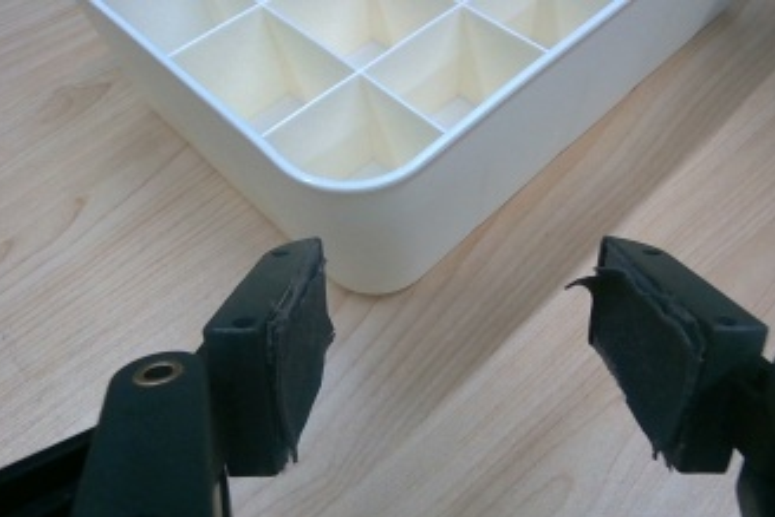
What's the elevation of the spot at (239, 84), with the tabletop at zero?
Its height is 2.5 centimetres.
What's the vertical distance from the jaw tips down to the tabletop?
The tips are 9.1 centimetres up.
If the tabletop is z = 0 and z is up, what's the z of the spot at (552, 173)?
Its height is 0.0 centimetres.
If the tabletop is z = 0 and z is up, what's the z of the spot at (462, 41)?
Its height is 3.8 centimetres.
